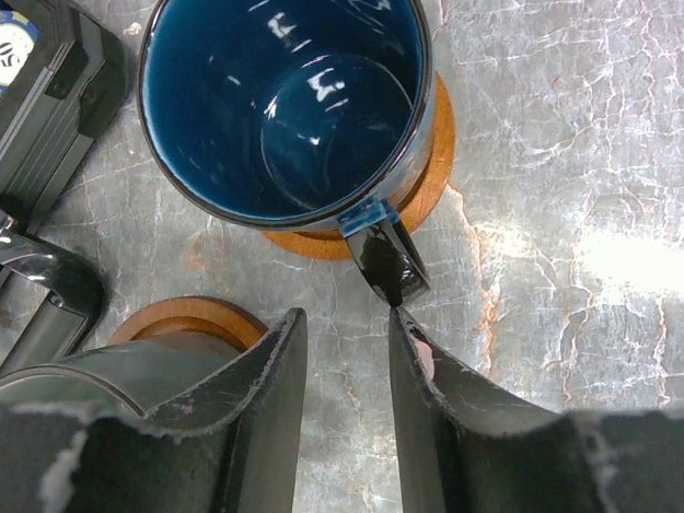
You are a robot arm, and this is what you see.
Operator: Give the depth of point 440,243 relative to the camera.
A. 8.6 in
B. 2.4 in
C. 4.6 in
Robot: A.
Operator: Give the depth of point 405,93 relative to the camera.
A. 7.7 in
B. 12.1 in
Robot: A.
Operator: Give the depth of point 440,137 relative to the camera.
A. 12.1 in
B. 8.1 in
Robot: B.
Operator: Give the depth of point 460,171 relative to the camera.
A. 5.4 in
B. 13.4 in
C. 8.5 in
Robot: C.
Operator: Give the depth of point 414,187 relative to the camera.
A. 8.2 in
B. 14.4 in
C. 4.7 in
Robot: A.
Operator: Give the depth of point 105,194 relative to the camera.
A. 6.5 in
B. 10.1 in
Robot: B.
